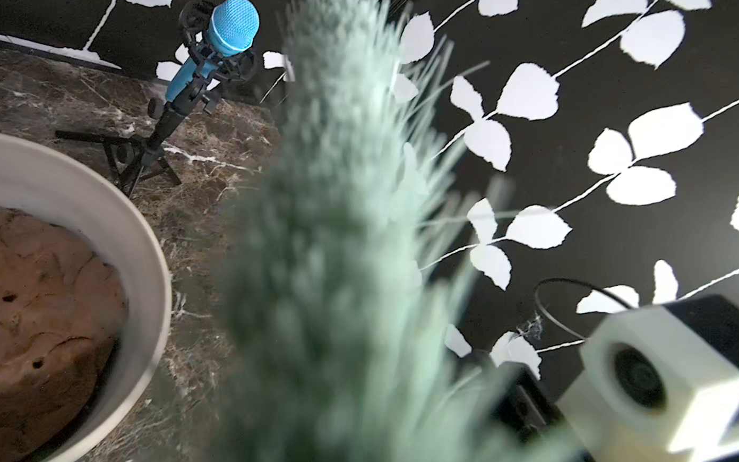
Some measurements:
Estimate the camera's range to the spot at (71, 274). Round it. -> Approximately 27 cm.
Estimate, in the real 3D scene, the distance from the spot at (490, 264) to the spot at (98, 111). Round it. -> Approximately 71 cm.
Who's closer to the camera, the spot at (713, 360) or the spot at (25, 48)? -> The spot at (713, 360).
